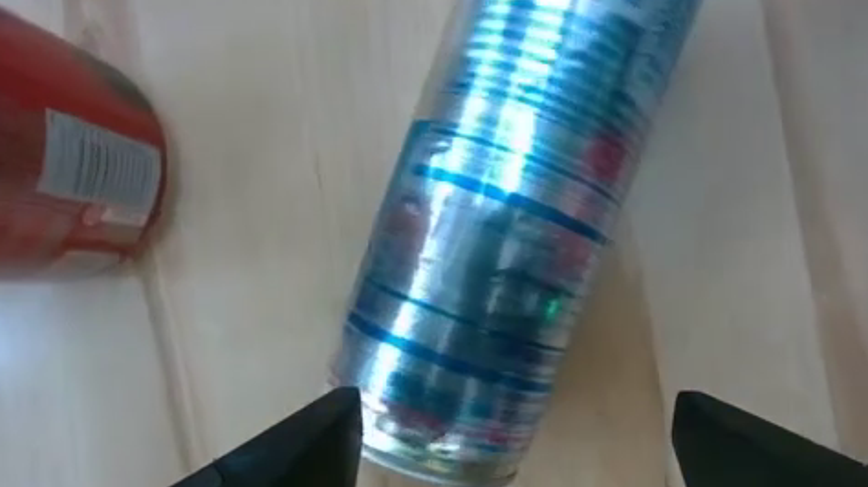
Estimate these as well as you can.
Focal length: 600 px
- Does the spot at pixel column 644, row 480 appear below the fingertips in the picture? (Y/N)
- Y
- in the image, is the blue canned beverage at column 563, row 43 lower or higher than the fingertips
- higher
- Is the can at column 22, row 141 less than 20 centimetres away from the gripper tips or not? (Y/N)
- Y
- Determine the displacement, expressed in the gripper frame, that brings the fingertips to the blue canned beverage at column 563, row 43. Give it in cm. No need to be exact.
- 1 centimetre to the right, 7 centimetres up, 3 centimetres forward
